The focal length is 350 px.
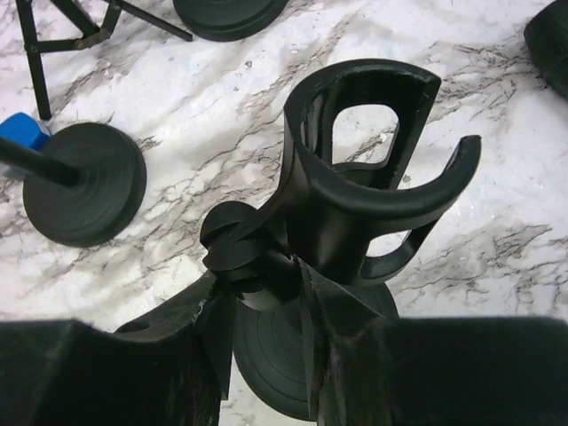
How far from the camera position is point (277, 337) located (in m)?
0.230

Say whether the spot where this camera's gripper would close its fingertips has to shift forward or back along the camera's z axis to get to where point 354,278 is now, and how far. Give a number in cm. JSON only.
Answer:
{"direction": "back", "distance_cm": 3.0}

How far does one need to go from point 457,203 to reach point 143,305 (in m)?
0.252

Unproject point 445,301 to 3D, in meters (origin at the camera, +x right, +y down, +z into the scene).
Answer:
(0.110, 0.059, 0.240)

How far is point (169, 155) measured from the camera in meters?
0.298

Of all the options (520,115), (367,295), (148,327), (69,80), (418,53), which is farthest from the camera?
(69,80)

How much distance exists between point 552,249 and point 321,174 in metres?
0.231

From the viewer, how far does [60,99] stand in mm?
329

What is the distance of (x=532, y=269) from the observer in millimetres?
235

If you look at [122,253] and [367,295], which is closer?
[367,295]

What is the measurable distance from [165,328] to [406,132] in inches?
3.93

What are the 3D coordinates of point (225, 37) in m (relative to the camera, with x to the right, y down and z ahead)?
(-0.054, -0.158, 0.307)

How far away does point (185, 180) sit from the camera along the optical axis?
291mm

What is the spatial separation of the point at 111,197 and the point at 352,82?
0.238 metres

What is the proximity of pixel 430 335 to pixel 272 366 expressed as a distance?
0.703ft

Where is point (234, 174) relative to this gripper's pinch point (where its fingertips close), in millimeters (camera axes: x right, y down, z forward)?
(-37, -53, 135)

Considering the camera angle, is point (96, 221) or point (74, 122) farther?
point (74, 122)

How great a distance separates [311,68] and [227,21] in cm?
8.5

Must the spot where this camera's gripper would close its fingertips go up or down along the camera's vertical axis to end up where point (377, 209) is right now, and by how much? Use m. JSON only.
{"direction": "up", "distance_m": 0.021}

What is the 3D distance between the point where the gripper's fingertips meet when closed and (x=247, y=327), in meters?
0.105

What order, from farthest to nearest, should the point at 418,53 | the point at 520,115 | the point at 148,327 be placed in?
the point at 418,53 > the point at 520,115 > the point at 148,327

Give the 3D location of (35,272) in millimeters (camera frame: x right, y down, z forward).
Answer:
(-217, 49, 297)

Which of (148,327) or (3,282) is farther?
(3,282)

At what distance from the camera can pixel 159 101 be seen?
1.018 ft

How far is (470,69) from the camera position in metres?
0.269

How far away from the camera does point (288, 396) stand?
0.221 meters

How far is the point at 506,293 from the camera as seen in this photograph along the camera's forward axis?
0.770ft
